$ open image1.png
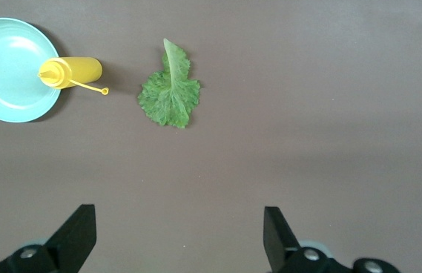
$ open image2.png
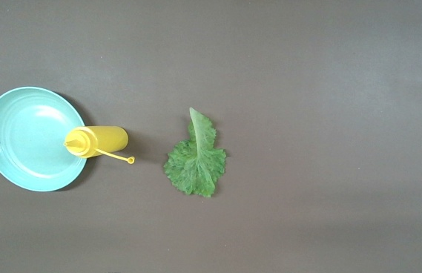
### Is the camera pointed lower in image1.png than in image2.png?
Yes.

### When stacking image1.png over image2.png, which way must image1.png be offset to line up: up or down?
Down.

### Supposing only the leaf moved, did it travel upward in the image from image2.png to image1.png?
Yes.

